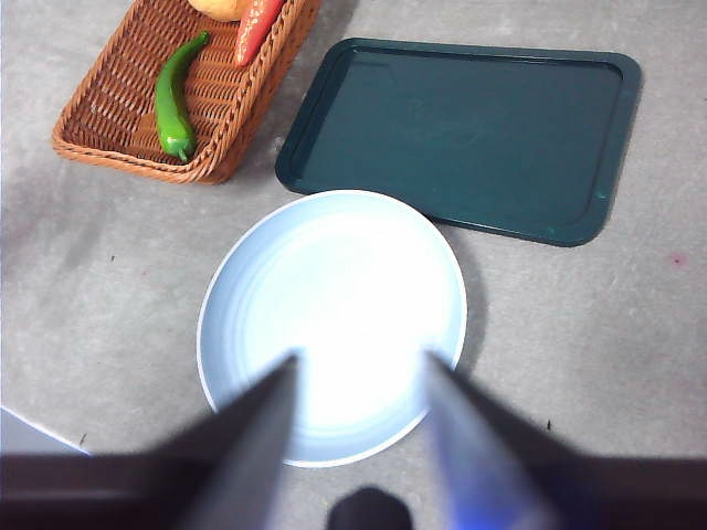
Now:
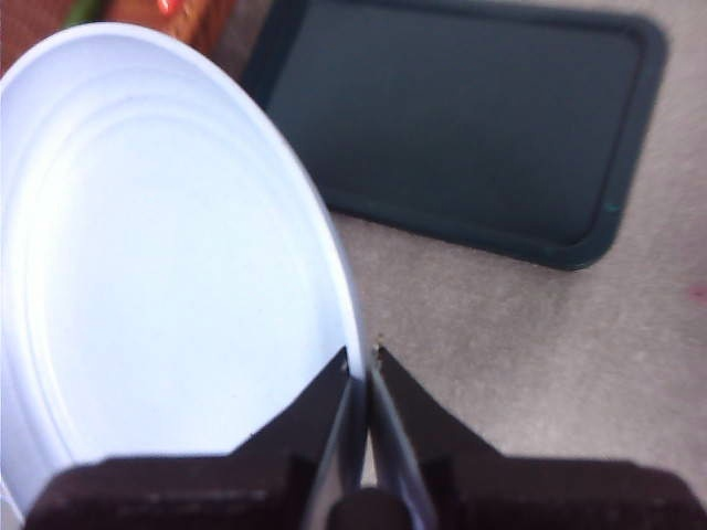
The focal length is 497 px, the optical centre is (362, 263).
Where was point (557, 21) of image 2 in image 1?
[552, 61]
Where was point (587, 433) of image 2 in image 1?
[589, 374]
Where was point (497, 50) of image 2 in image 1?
[505, 84]
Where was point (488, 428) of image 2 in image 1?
[506, 375]
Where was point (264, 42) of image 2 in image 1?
[317, 85]
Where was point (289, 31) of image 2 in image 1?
[338, 77]
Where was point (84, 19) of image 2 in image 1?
[174, 70]
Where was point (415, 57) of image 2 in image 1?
[440, 92]
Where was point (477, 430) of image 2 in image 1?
[497, 376]
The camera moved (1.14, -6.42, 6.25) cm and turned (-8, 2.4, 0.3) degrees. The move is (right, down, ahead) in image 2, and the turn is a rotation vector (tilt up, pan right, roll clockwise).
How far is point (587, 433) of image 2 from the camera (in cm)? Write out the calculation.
Match in image 1: (589, 374)
Lens distortion: small
Without the rotation = (589, 374) rotated by (8, -2.4, -0.3) degrees = (560, 301)
Parallax in y = 301 - 433 = -132 px
Pixels from centre = 301 - 263 = 38 px
Depth = (focal length * move down - pixels from centre * move ahead) / parallax = (497 * (-6.42) - 38 * 6.25) / (-132) = (-3190.74 - 237.5) / (-132) = -3428.24 / (-132) = 26.0 cm
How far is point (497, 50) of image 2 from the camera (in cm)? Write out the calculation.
Match in image 1: (505, 84)
Lens distortion: small
Without the rotation = (505, 84) rotated by (8, -2.4, -0.3) degrees = (490, 3)
Parallax in y = 3 - 50 = -47 px
Pixels from centre = 3 - 263 = -260 px
Depth = (focal length * move down - pixels from centre * move ahead) / parallax = (497 * (-6.42) - (-260) * 6.25) / (-47) = (-3190.74 - (-1625)) / (-47) = -1565.74 / (-47) = 33.3 cm
